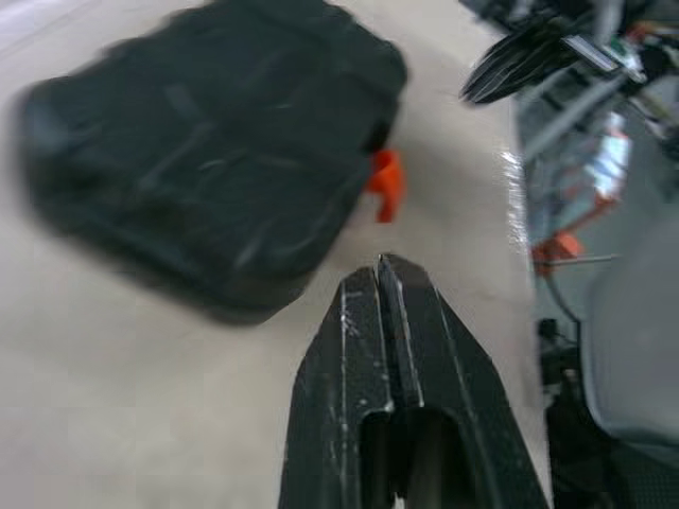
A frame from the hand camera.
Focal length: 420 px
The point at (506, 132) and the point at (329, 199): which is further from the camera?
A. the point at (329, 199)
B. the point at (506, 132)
B

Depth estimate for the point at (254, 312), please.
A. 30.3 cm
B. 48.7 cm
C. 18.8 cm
C

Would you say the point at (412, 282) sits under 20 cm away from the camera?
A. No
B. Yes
B

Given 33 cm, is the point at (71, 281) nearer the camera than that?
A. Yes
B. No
A

